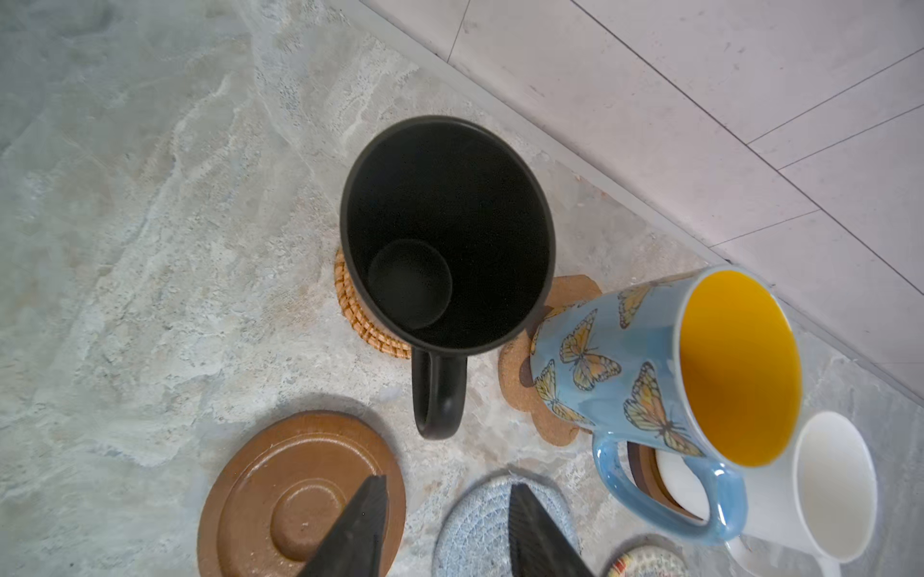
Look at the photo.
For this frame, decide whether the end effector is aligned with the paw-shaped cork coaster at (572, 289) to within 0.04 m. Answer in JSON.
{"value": false}
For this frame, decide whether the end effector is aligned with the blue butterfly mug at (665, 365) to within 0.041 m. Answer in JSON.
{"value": false}
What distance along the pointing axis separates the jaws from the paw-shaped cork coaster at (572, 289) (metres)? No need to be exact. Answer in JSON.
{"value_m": 0.18}
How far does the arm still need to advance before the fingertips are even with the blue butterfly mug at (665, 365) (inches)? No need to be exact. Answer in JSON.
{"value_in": 2}
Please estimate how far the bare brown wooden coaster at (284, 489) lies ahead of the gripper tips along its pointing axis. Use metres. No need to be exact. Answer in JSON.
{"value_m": 0.06}
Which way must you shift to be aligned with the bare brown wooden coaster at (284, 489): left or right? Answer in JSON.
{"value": "left"}
